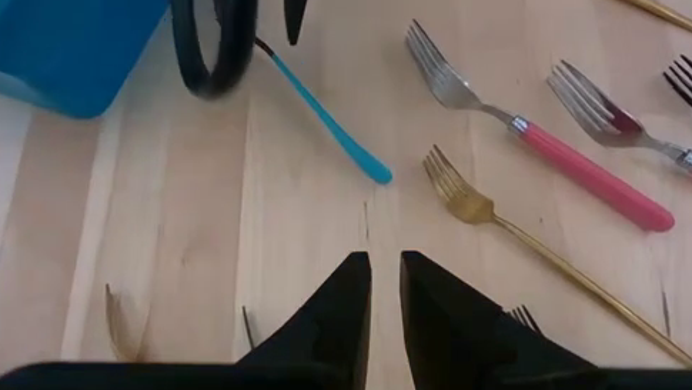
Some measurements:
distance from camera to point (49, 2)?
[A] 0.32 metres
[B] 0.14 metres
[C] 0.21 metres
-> [A] 0.32 metres
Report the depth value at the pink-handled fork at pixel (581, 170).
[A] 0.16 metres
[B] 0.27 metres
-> [B] 0.27 metres
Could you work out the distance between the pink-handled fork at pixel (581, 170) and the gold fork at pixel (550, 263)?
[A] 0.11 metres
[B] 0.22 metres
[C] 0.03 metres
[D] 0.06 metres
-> [D] 0.06 metres
